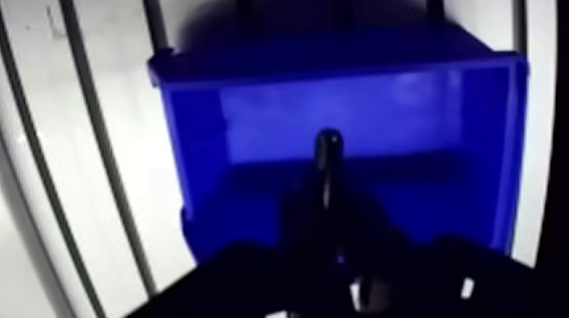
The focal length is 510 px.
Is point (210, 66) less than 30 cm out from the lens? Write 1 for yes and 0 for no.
1
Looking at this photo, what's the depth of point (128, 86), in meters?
0.278 m.
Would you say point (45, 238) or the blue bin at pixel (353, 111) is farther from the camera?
Point (45, 238).
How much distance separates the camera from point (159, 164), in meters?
0.299 m.
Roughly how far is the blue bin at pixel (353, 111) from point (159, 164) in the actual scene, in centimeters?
11.9 cm.
